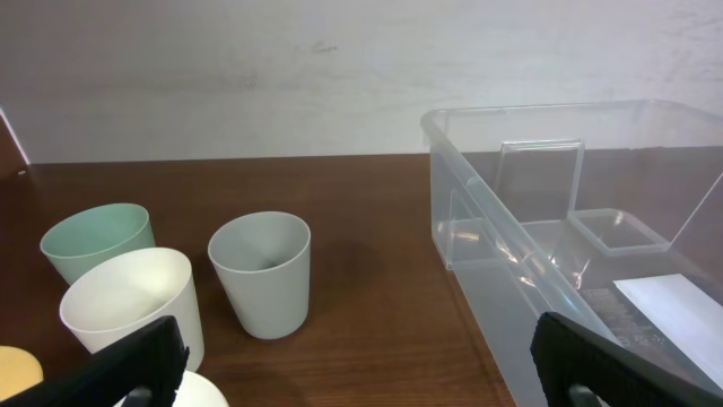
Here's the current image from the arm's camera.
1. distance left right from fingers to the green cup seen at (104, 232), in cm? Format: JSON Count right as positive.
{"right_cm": -23.4}
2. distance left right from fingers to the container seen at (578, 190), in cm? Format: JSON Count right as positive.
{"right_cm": 24.9}
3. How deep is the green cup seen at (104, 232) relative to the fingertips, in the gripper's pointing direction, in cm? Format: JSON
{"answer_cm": 21.4}
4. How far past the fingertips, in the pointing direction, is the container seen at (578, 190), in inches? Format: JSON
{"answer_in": 12.4}
